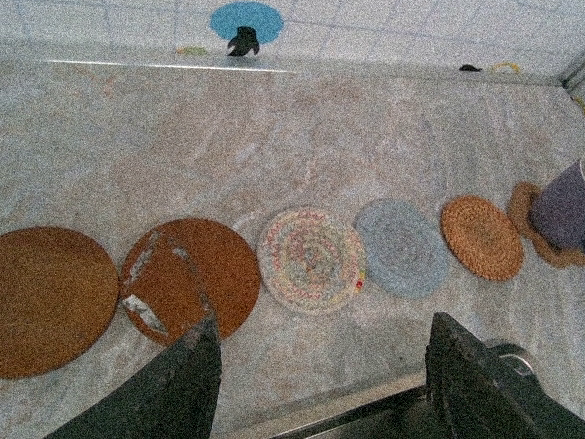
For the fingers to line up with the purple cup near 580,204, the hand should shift two hundred seventy-nine millimetres to the right.
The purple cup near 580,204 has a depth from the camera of four hundred eighteen millimetres.
